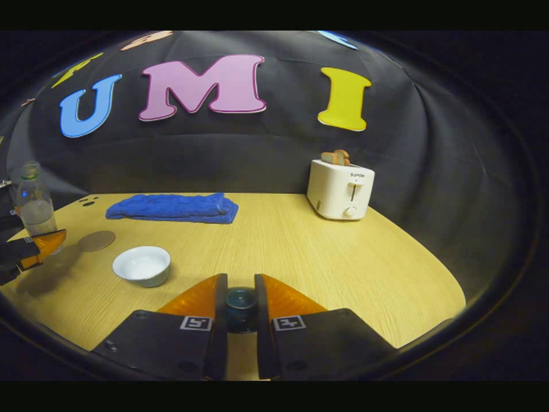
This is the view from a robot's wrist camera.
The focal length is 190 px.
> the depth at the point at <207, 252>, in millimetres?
305 millimetres.
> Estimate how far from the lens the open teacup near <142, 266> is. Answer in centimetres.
It's roughly 20.7 centimetres from the lens.
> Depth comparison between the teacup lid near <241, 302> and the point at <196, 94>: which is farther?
That's the point at <196, 94>.
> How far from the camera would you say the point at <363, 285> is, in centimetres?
It's roughly 24.7 centimetres from the lens.
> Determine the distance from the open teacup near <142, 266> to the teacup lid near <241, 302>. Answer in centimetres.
My estimate is 20.1 centimetres.
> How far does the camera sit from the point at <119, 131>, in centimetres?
Approximately 42.6 centimetres.
